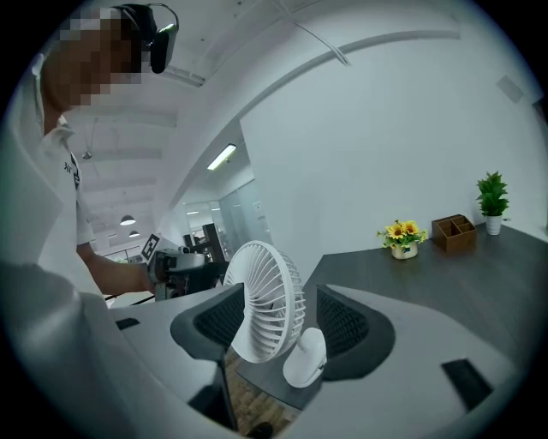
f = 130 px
How far is the surface at (184, 213) from me, looking through this camera? -> 360 cm.
Need depth of the surface at (216, 174) from the camera. -> 389 cm.
So how far away from us is the surface at (203, 260) in this picture? -> 19 cm.
Is the surface at (189, 176) nearer the camera than the surface at (225, 167) is? -> Yes.
how far is the surface at (189, 176) from the surface at (307, 285) in real life -> 229 cm.
Which is nearer to us in this shot, the surface at (307, 285) or the surface at (336, 303)? -> The surface at (336, 303).
